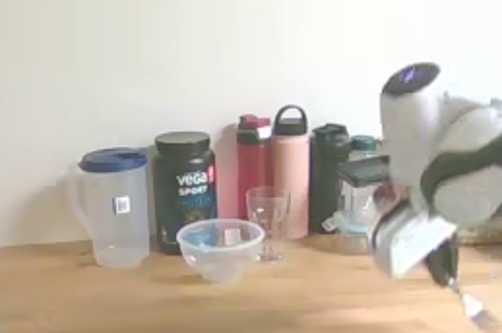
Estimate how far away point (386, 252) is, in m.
1.005
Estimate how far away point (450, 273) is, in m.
1.108
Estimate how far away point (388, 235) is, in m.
0.990
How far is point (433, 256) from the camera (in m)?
1.072
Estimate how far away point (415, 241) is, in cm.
101.5
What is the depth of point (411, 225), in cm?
99.4
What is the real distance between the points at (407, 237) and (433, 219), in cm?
4.7
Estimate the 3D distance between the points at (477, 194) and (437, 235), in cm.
22.7
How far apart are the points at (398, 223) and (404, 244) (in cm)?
3.2
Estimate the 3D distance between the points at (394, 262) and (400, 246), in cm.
2.2
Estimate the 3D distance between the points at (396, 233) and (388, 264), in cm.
5.0
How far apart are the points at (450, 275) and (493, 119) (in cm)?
32.0
